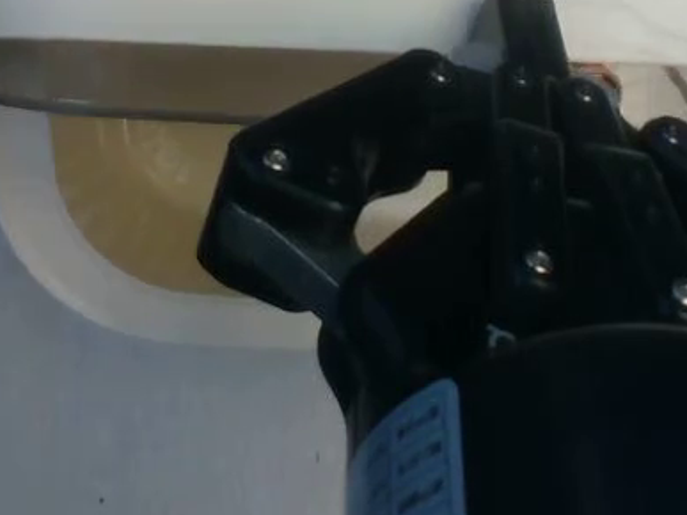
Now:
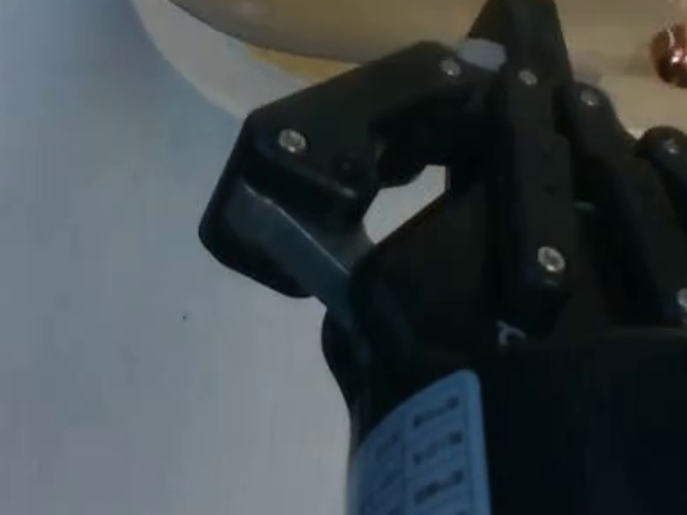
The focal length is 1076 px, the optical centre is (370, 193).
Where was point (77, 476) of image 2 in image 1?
out of view
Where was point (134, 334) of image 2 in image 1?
out of view
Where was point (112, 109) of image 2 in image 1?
[21, 311]
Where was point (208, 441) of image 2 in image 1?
out of view
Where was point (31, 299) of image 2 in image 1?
out of view
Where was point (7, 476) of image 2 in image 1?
out of view
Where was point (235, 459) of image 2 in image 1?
out of view
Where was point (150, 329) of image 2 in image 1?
out of view
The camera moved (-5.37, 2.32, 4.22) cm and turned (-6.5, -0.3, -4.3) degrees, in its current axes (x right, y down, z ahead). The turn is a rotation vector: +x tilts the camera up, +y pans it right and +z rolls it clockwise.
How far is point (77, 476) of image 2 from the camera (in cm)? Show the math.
Same point in image 1: out of view, so can't triangulate
Depth ≈ 57.6 cm
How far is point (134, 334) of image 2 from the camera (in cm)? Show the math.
Same point in image 1: out of view, so can't triangulate
Depth ≈ 54.9 cm
